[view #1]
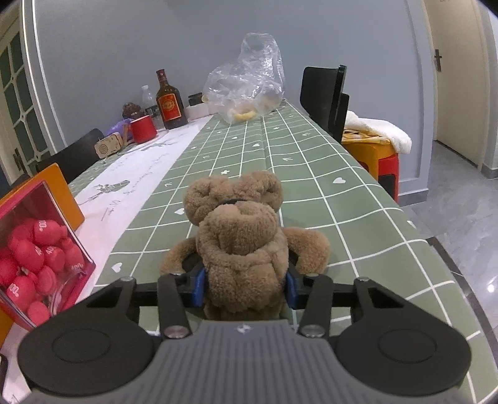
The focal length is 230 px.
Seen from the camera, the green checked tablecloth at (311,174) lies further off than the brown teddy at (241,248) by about 17.4 cm.
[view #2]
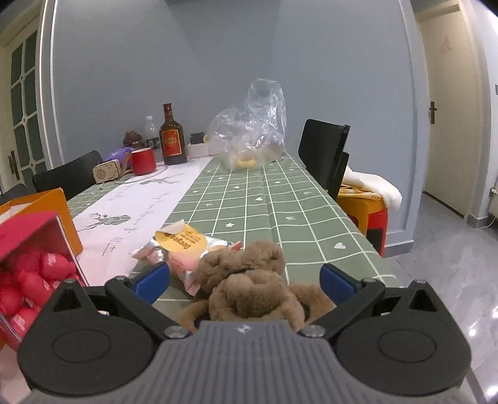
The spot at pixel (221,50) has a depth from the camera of 88.0 cm.
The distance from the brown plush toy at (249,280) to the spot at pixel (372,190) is 84.2 cm.
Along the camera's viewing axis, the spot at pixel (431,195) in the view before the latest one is 133.8 cm out.
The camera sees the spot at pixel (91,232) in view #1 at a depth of 29.3 cm.
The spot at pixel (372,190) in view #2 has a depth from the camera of 82.4 cm.
